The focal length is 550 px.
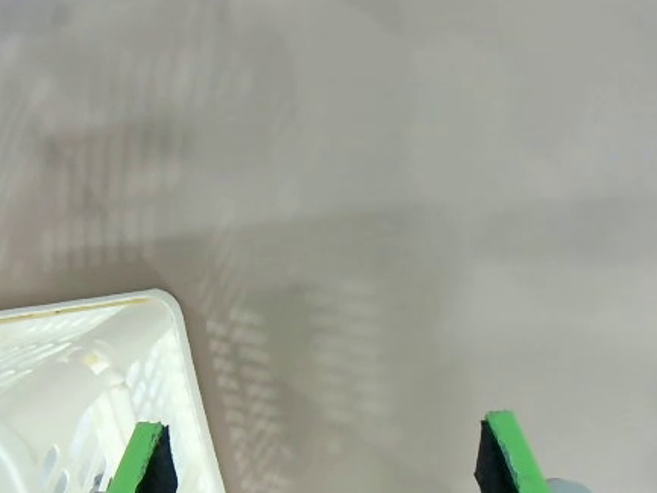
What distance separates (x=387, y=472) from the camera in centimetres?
31.1

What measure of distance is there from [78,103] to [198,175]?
8.4 cm

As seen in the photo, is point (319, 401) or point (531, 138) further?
point (319, 401)

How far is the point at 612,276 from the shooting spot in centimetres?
27.9

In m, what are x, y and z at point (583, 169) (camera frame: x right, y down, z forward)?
(0.135, -0.042, 0.270)

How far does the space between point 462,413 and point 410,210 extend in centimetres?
12.1

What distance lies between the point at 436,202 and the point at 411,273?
4.0cm

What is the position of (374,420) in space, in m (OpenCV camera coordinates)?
(0.026, 0.100, 0.305)

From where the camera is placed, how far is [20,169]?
0.293 meters

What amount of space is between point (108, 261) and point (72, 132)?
78 mm

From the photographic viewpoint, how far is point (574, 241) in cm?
27.7

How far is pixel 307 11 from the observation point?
0.874ft

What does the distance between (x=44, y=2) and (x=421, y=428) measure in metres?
0.336

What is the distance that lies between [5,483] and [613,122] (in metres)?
0.312

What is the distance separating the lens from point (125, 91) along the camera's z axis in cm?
28.1

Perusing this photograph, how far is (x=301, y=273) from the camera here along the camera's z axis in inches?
11.51

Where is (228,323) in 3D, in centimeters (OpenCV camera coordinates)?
(-5.6, 4.3, 30.1)

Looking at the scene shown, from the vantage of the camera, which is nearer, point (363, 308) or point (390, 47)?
point (390, 47)

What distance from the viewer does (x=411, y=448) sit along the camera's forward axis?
30.7cm

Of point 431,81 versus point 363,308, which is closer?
point 431,81

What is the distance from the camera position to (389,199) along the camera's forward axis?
281 millimetres
